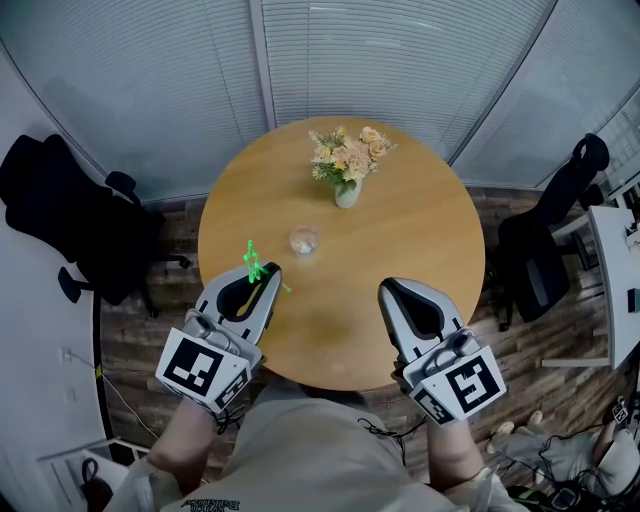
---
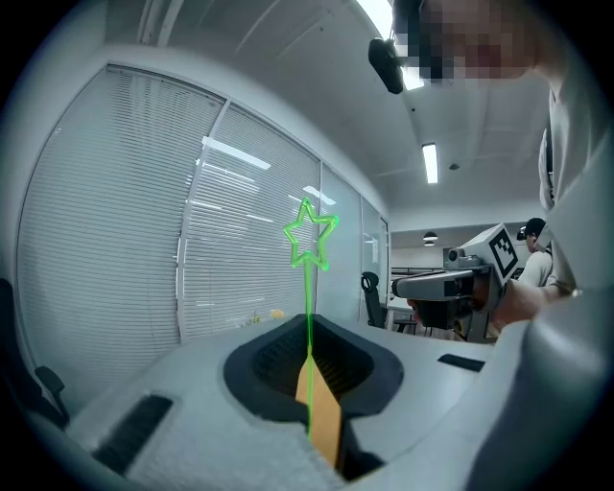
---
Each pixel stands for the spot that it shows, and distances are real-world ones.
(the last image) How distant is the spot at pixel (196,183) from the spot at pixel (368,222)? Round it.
Taking depth into account, the spot at pixel (368,222) and the spot at pixel (196,183) are 254 centimetres apart.
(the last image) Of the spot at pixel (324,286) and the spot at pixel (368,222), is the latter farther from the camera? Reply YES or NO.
YES
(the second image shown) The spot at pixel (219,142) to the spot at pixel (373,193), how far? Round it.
Taking depth into account, the spot at pixel (219,142) and the spot at pixel (373,193) are 294 centimetres apart.
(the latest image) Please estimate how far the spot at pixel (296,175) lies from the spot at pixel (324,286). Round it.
Going straight from the spot at pixel (296,175) to the spot at pixel (324,286) covers 112 centimetres.
